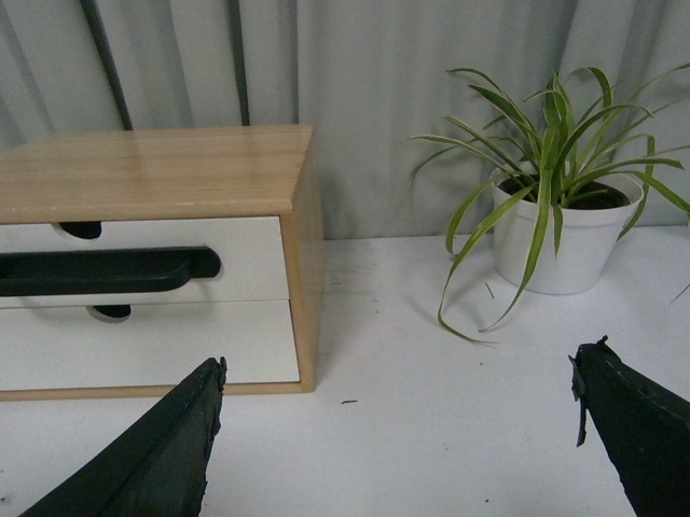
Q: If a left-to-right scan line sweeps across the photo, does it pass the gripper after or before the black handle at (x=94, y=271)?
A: after
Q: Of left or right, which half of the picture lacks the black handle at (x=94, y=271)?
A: right
